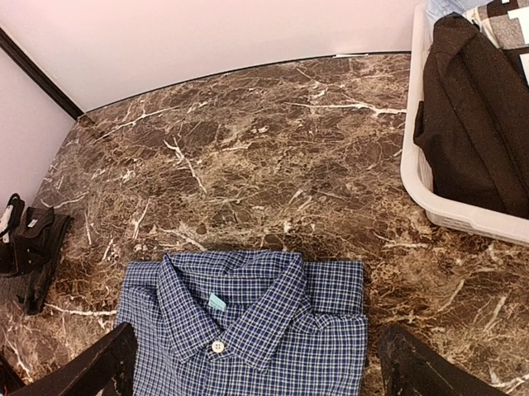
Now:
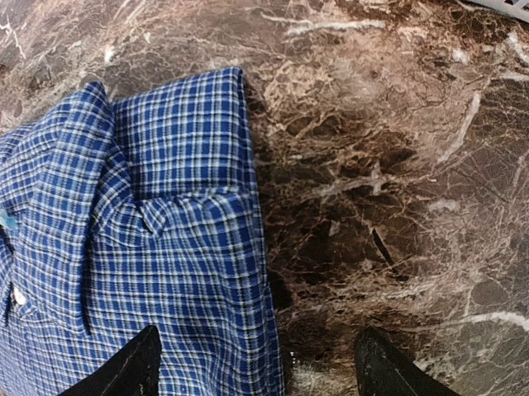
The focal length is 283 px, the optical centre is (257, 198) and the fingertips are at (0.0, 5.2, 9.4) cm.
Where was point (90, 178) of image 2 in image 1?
[297, 300]
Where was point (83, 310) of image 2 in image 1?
[271, 358]
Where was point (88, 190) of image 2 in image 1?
[295, 305]
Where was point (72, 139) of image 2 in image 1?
[290, 281]
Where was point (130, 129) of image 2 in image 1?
[310, 280]
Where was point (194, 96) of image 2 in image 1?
[345, 274]
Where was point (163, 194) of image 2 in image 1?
[326, 312]
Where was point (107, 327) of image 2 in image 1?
[282, 368]
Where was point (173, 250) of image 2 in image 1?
[329, 335]
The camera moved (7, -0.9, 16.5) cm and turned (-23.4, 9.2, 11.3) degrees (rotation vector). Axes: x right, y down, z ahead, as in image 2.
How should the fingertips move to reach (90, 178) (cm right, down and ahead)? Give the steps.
Match in image 1: (297, 300)
Lens distortion: too large to triangulate
Estimated depth ≈ 10.1 cm
Right of the camera ≈ -6.7 cm
Down from the camera ≈ -0.8 cm
From the fingertips = (right, down, depth) - fingertips = (-6.7, -0.8, 10.1) - (0.0, 5.2, 9.4) = (-6.7, -6.0, 0.7) cm
Would the fingertips close on that exact spot? no
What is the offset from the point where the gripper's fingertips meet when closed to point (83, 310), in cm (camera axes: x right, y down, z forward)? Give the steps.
Match in image 1: (271, 358)
Lens distortion: too large to triangulate
Estimated depth ≈ 10.7 cm
Right of the camera ≈ -8.0 cm
Down from the camera ≈ 5.2 cm
From the fingertips = (right, down, depth) - fingertips = (-8.0, 5.2, 10.7) - (0.0, 5.2, 9.4) = (-8.0, 0.0, 1.3) cm
Would the fingertips close on that exact spot? no
